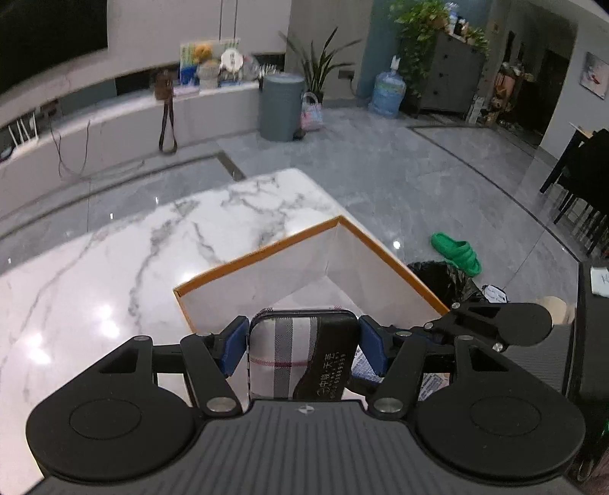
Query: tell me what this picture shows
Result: a black gripper with blue pads is holding a small plaid and black case over an open white box on a marble-look table.
Query: distance camera the black strap @ column 164, row 127
[m] Number only.
Result: 1.34
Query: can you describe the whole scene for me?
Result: a gripper holds a small patterned case above an open box on a white marble-look table. behind it is a room with a shiny grey tiled floor, green footwear, a bin, a big water bottle and some plants. a low white ledge with assorted items runs along the wall, under a dark screen.
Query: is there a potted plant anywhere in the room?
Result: yes, there is
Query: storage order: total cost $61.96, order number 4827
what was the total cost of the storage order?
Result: $61.96
Query: Judging by depth only, is the green slipper @ column 455, row 253 nearer to the viewer than the orange-rimmed white box @ column 267, row 253? Answer yes or no.
Result: no
